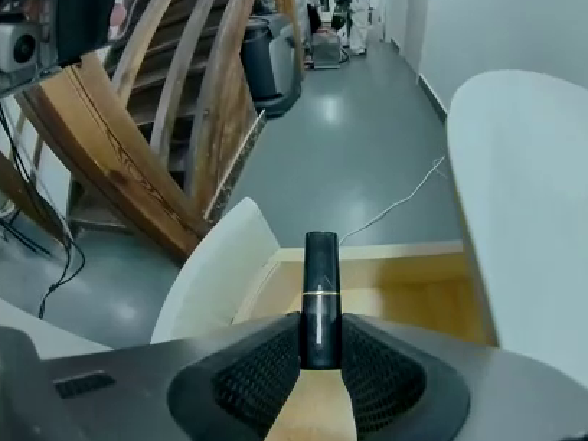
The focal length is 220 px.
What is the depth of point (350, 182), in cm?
117.0
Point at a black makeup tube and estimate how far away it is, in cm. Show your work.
Pixel: (322, 291)
Edges: (301, 301), (340, 301)
Apparent span = 340 - 301 = 39 px
True span ~ 2.1 cm
Depth = focal length * true span / apparent span = 220 * 2.1 / 39 = 11.8 cm
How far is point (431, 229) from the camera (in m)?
0.947
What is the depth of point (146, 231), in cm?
50.8
